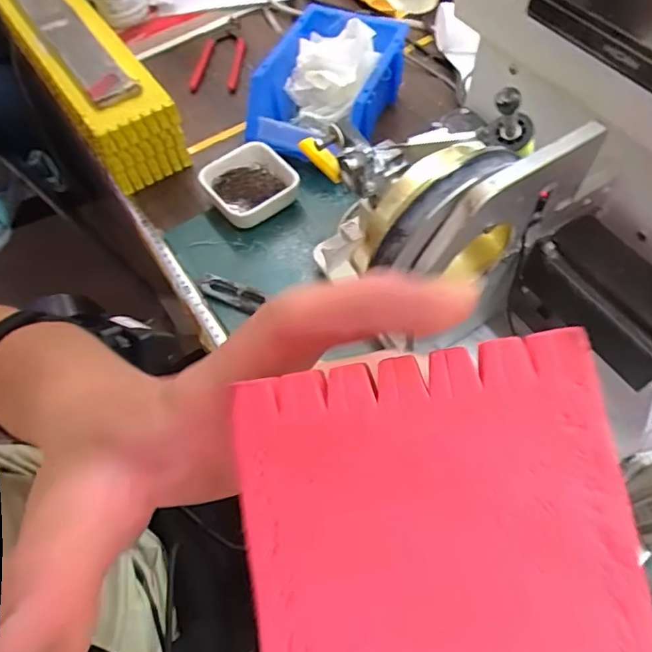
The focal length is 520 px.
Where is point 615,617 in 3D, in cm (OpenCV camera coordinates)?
(5.6, 5.7, 10.2)

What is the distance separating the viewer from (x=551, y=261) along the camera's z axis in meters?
0.353

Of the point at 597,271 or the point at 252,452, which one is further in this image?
the point at 597,271

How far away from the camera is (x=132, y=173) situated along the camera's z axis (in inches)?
21.11

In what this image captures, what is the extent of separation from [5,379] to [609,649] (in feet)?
1.090

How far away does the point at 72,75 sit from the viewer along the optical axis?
51.1 centimetres

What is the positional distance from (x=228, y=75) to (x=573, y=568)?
66.5 cm

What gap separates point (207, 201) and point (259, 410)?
453 mm

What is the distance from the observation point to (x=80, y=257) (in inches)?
37.75

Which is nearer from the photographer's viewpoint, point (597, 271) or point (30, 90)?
point (597, 271)

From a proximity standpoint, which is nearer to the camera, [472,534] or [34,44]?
[472,534]

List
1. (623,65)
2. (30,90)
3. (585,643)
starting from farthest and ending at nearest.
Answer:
(30,90) → (623,65) → (585,643)

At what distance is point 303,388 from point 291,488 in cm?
2.2

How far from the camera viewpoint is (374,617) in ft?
0.366

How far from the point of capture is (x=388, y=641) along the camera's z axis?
111 millimetres

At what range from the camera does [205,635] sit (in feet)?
1.352

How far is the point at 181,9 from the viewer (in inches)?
28.06

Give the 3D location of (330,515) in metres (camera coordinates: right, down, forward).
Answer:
(0.001, 0.041, 0.114)

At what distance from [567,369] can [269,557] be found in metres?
0.076

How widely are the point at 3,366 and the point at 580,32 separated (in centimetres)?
39.0

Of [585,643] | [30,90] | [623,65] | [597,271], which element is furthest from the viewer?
[30,90]

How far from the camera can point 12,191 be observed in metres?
0.823

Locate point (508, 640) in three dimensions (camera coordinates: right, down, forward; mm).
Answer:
(37, 63, 106)
